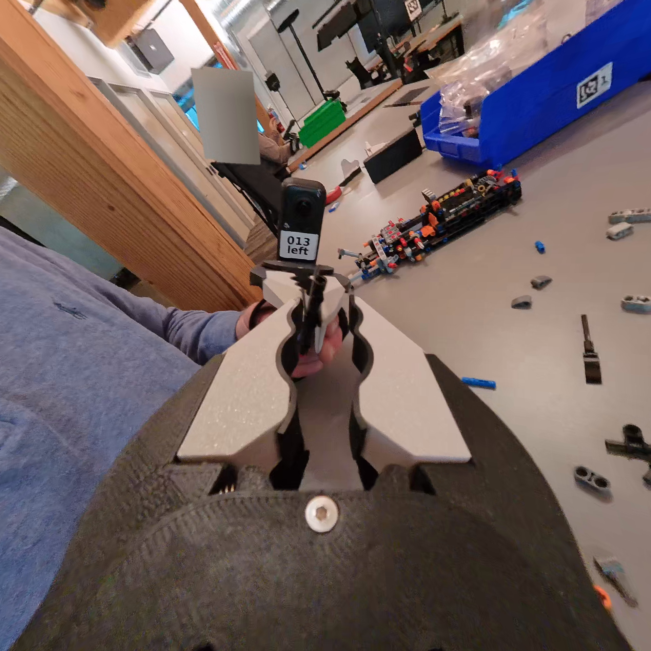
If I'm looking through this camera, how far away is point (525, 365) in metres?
0.214 metres
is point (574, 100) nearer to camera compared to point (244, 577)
no
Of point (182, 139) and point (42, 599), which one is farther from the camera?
point (182, 139)
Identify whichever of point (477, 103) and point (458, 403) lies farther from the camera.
point (477, 103)
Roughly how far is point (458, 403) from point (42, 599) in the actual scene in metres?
0.227 metres
